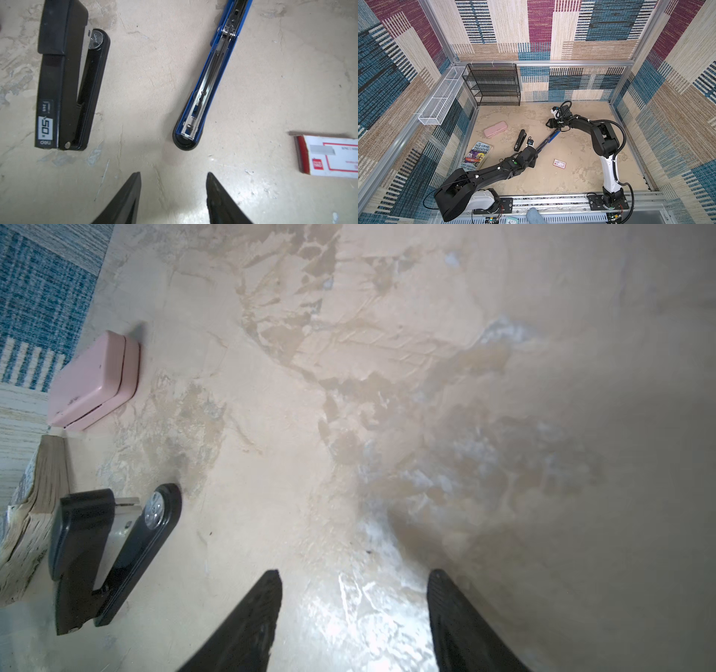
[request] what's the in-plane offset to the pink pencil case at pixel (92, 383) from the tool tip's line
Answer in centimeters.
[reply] 26.4 cm to the left and 2.5 cm up
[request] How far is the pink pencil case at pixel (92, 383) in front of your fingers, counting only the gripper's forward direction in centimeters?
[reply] approx. 19.7 cm
